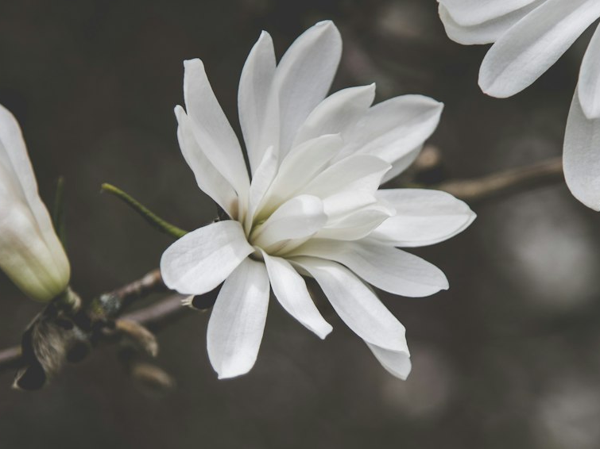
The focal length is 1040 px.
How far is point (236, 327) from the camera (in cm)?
25.7
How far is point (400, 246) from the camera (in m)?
0.281
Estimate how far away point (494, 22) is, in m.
0.276
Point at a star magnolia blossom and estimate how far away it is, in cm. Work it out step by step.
Position in the image: (306, 203)
Opposite edges: (294, 41), (320, 336)
Apparent size = sqrt((320 - 294)^2 + (336 - 41)^2) = 296 px
True size ≈ 7.7 cm
Distance from the camera = focal length * true size / apparent size = 1040 * 7.7 / 296 = 27.1 cm
